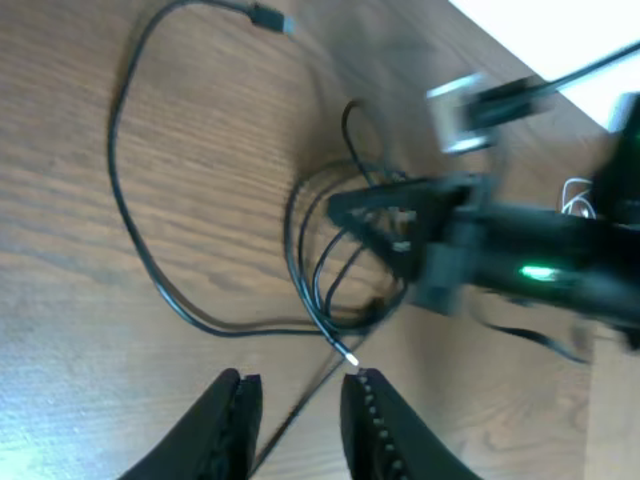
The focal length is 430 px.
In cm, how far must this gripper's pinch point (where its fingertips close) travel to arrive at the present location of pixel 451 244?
17.5

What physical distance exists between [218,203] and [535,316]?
0.574 metres

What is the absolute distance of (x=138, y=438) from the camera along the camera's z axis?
0.288 meters

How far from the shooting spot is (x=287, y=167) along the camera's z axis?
0.365 meters

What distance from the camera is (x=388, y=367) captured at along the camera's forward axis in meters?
0.461

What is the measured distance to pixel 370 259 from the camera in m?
0.435

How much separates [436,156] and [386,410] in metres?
0.466

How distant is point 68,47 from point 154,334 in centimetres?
19.0

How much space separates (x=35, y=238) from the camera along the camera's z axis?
0.804 ft

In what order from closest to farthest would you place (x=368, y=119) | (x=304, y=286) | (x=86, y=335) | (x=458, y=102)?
(x=458, y=102) < (x=86, y=335) < (x=304, y=286) < (x=368, y=119)

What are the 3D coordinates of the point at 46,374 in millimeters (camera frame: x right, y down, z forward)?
(-165, 80, 251)

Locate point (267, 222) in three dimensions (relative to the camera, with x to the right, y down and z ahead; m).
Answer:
(-0.043, -0.015, 0.353)

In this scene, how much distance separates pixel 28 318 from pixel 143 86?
16.2 cm

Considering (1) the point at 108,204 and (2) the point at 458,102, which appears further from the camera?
(1) the point at 108,204

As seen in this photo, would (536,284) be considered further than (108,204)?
No

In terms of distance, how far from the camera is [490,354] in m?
0.603

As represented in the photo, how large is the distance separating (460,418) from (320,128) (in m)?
0.410

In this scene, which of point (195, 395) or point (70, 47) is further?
point (195, 395)

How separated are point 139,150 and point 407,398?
37.8cm

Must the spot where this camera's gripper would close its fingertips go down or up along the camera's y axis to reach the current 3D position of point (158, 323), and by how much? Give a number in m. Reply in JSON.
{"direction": "down", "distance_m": 0.024}

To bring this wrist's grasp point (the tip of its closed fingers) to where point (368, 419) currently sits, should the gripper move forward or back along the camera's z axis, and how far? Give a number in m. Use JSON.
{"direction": "back", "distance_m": 0.017}

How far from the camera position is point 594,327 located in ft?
2.862

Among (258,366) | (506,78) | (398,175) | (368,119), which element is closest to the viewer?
(258,366)

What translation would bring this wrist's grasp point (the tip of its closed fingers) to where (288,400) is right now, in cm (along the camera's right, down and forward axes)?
(-2.2, 10.5, 27.9)

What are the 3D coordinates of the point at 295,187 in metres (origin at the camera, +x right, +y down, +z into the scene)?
(-0.022, -0.045, 0.371)

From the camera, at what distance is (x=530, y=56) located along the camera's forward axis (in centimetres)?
62.7

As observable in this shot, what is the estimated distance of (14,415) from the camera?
0.789ft
